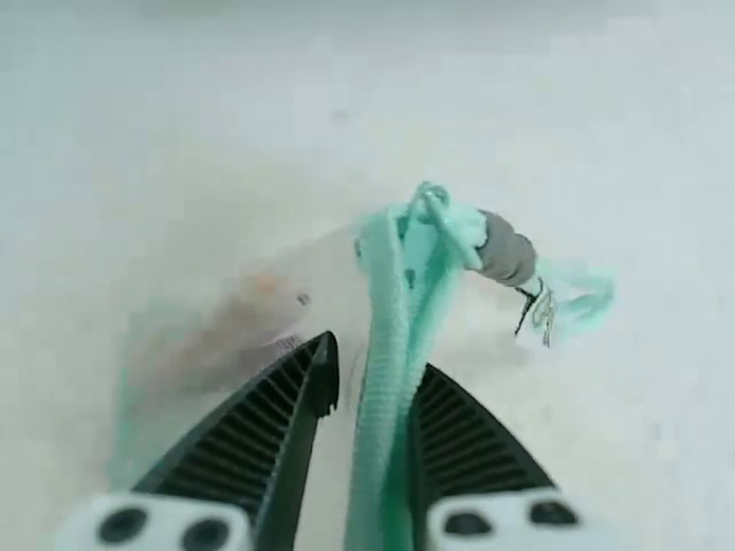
### Estimate, in the real 3D scene, the distance from the point at column 407, row 53 to the point at column 415, row 435.
approx 226 millimeters

### Work out which of the point at column 415, row 435 and the point at column 286, row 165 is closer to the camera.
That would be the point at column 415, row 435.

### Note to self: check how much farther the point at column 214, row 334 is from the camera than the point at column 416, row 299.
The point at column 214, row 334 sits 133 millimeters further back.

### Estimate the distance between the camera and the point at column 30, row 290.
Its depth is about 275 millimeters.

### Report the depth value at the point at column 629, row 54.
That's 257 millimeters.

